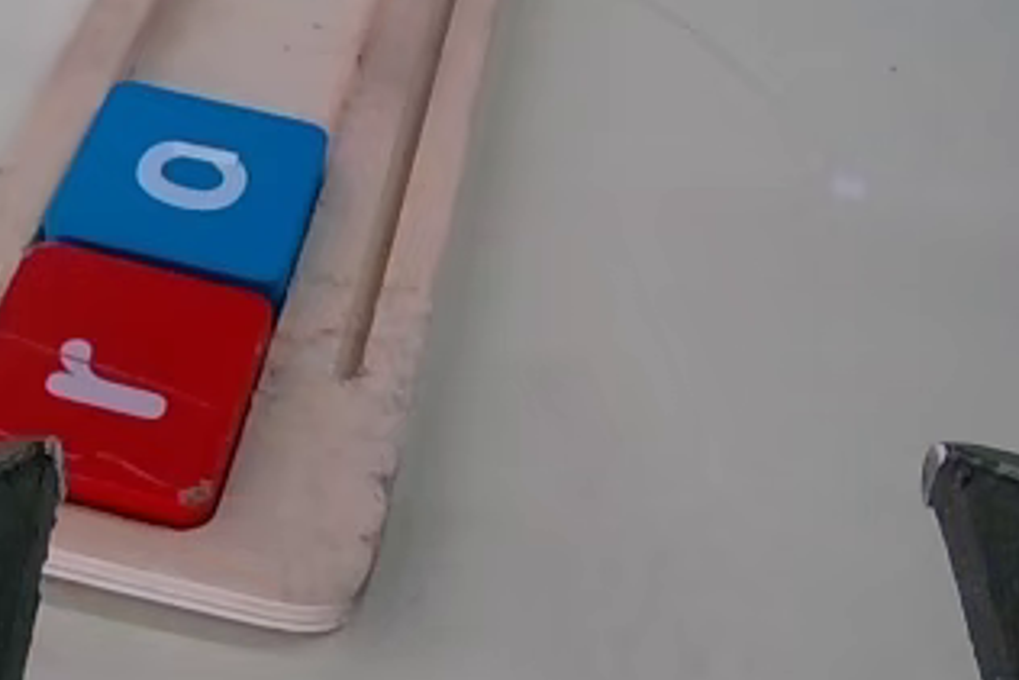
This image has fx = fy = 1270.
[INFO] width (the small blue square block at <182, 182>): 3.2 cm
